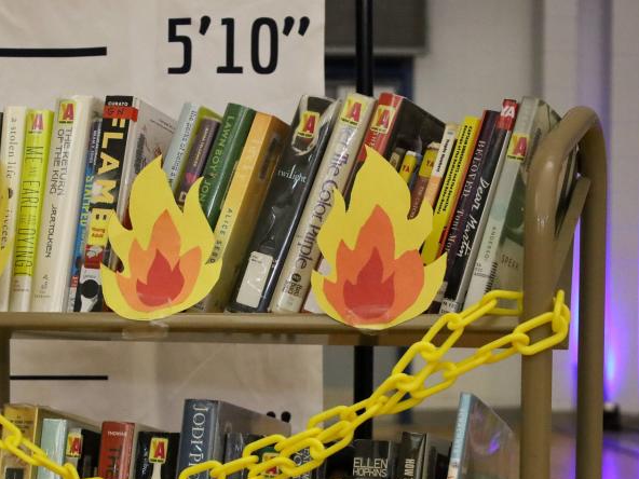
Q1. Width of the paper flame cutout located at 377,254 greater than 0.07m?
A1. yes

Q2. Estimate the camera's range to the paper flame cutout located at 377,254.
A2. 1.33m

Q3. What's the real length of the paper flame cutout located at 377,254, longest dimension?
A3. 0.16m

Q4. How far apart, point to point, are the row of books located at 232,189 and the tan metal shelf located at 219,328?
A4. 0.15m

